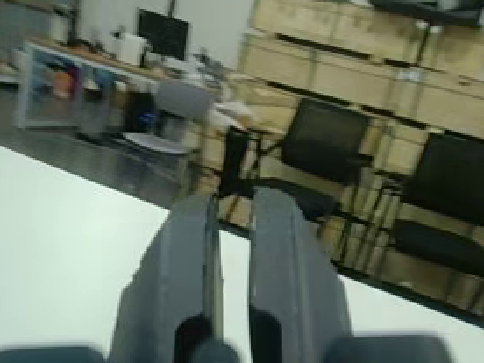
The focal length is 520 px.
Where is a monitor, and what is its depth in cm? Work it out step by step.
Pixel: (165, 32)
Endpoints: (137, 29), (186, 40)
Span in the image = √((186 - 137)² + (40 - 29)²) = 50 px
Real span ≈ 41.7 cm
Distance from the camera = focal length × real span / span in the image = 520 × 41.7 / 50 = 433.7 cm
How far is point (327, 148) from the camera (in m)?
2.654
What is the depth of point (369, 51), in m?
2.881
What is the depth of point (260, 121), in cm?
301.2
